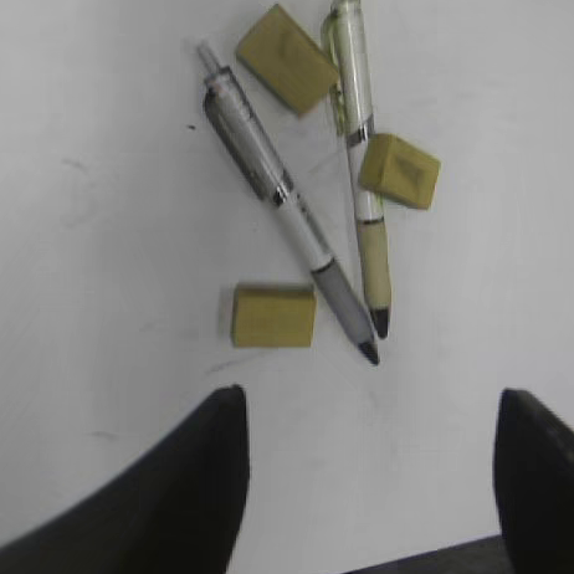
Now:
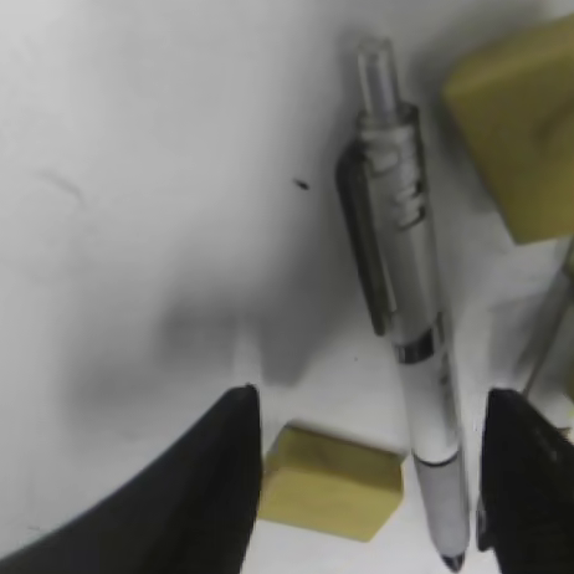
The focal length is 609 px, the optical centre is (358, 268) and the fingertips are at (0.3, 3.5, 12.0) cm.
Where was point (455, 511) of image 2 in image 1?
[348, 301]
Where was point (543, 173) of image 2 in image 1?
[293, 71]
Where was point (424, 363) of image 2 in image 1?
[288, 202]
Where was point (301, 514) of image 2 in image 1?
[263, 335]
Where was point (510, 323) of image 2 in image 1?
[327, 175]
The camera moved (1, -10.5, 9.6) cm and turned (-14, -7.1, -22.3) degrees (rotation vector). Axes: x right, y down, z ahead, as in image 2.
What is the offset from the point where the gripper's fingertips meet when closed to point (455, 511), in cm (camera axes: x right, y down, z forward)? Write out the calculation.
In image 1: (348, 301)
Lens distortion: small
Without the rotation = (348, 301) rotated by (14, 7.1, 22.3) degrees = (440, 163)
Disparity in y = 163 - 511 = -348 px
Pixels from centre = 163 - 268 = -105 px
Depth = (focal length * move down - pixels from centre * move ahead) / disparity = (609 * (-10.5) - (-105) * 9.6) / (-348) = (-6394.5 - (-1008)) / (-348) = -5386.5 / (-348) = 15.5 cm
Right of the camera = (x - centre x) * depth / focal length = (455 - 358) * 15.5 / 609 = 2.5 cm
Down from the camera = (y - centre y) * depth / focal length = (511 - 268) * 15.5 / 609 = 6.2 cm
Offset = (right, down, depth) - fingertips = (2.5, 6.2, 15.5) - (0.3, 3.5, 12.0) = (2.2, 2.7, 3.5) cm
Between the fingers? no
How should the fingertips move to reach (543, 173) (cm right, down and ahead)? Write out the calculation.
In image 1: (293, 71)
Lens distortion: small
Without the rotation = (293, 71) rotated by (14, 7.1, 22.3) degrees = (485, -105)
Disparity in y = -105 - 173 = -278 px
Pixels from centre = -105 - 268 = -373 px
Depth = (focal length * move down - pixels from centre * move ahead) / disparity = (609 * (-10.5) - (-373) * 9.6) / (-278) = (-6394.5 - (-3580.8)) / (-278) = -2813.7 / (-278) = 10.1 cm
Right of the camera = (x - centre x) * depth / focal length = (543 - 358) * 10.1 / 609 = 3.1 cm
Down from the camera = (y - centre y) * depth / focal length = (173 - 268) * 10.1 / 609 = -1.6 cm
Offset = (right, down, depth) - fingertips = (3.1, -1.6, 10.1) - (0.3, 3.5, 12.0) = (2.8, -5.1, -1.9) cm
Between the fingers? no
